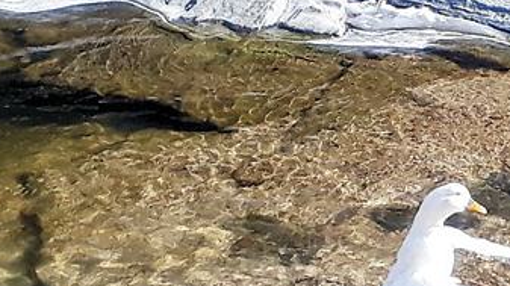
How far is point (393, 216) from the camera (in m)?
5.254
